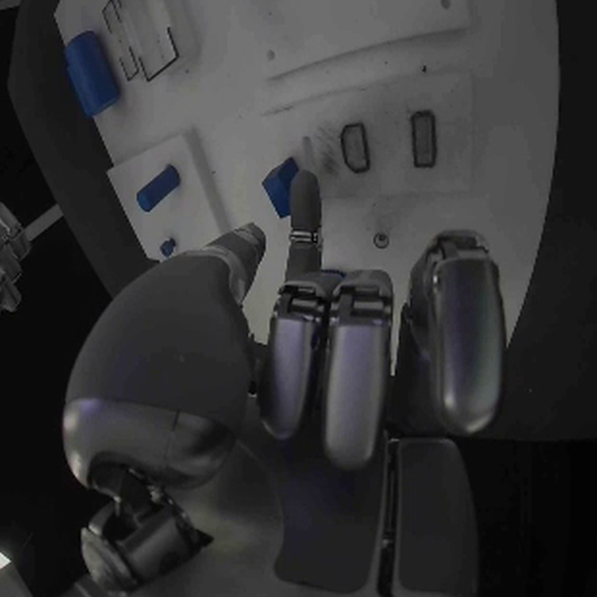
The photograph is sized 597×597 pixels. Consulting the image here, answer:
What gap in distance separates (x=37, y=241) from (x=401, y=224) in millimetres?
1609

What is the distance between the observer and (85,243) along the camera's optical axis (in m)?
0.46

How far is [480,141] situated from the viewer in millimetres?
110

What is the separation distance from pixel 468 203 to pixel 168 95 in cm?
21.6

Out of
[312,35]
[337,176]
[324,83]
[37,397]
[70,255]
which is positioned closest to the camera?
[312,35]

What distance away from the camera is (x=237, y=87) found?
0.14 meters

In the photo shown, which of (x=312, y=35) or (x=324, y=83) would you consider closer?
(x=312, y=35)

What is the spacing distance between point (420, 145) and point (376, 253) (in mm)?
72

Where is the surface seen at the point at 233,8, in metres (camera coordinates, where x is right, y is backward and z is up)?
(-0.031, -0.108, 0.131)

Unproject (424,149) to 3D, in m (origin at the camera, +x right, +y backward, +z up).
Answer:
(0.066, -0.118, 0.057)

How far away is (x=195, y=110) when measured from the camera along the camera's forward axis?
16.1 centimetres

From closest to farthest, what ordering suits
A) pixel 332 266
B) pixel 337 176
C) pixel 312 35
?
1. pixel 312 35
2. pixel 337 176
3. pixel 332 266

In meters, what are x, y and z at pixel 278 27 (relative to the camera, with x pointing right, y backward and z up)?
(-0.006, -0.105, 0.109)

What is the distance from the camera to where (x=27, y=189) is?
80.3 centimetres

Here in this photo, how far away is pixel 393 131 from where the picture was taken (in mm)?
120

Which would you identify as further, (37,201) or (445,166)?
(37,201)

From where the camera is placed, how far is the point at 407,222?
0.16m

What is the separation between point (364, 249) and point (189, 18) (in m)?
0.17

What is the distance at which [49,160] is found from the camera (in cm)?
32.9

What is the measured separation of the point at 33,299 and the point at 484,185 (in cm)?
163.1

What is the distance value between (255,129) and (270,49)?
4.9cm

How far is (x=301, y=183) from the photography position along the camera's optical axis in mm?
125

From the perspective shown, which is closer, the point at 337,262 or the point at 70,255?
the point at 337,262
